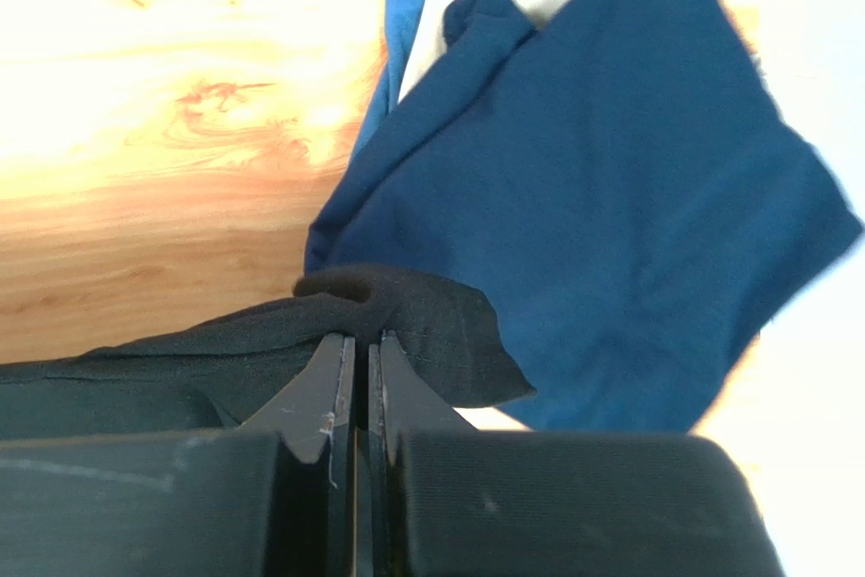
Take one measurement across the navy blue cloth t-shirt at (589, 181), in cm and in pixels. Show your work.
Real size ~ 21.8 cm
Opposite edges: (430, 69), (773, 312)
Size in pixels = sqrt((773 - 430)**2 + (312 - 69)**2) = 420 px
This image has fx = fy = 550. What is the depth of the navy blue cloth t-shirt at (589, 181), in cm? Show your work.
Depth = focal length * real size / size in pixels = 550 * 21.8 / 420 = 28.5 cm
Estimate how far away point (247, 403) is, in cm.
29.5
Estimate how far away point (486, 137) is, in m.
0.265
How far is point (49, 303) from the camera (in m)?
0.337
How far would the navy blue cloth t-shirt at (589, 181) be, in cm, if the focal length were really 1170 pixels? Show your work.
Depth = focal length * real size / size in pixels = 1170 * 21.8 / 420 = 60.7 cm
